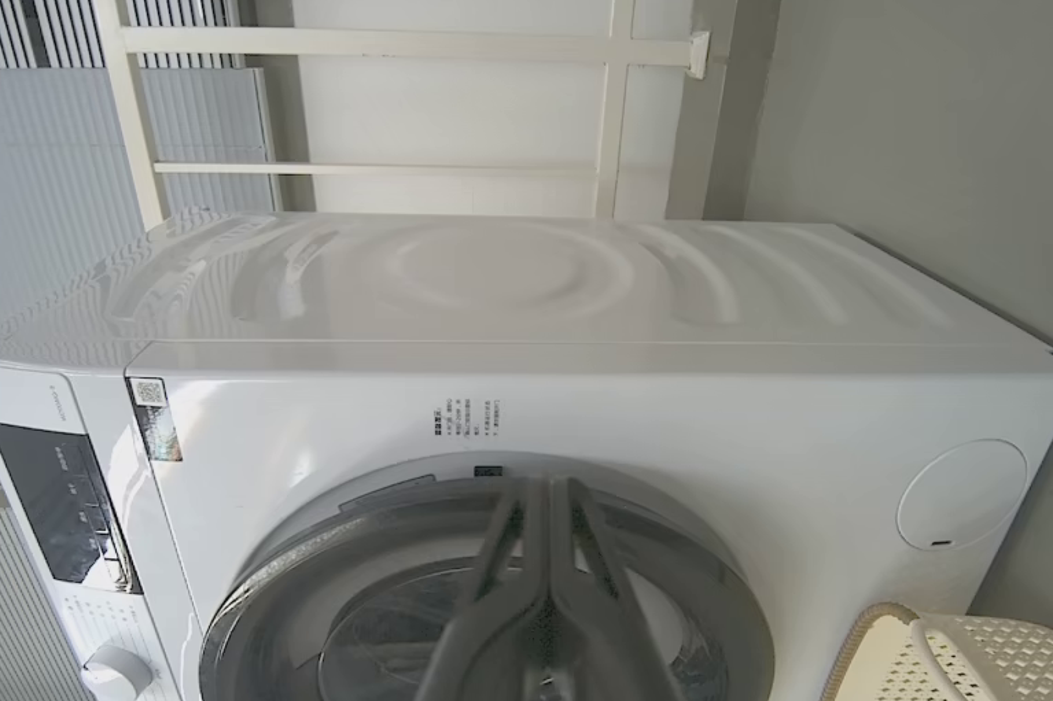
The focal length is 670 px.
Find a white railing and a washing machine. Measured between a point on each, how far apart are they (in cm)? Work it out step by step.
White railing: at (617, 52), depth ~ 108.1 cm
Washing machine: at (269, 405), depth ~ 44.0 cm
Difference across the image ~ 63.1 cm
Depth difference = 108.1 - 44.0 = 64.1 cm
Total distance = sqrt(difference across the image**2 + depth difference**2) = sqrt(63.1**2 + 64.1**2) = 89.9 cm
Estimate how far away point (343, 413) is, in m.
0.45
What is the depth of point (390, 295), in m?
0.55
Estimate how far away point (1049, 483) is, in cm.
52.8
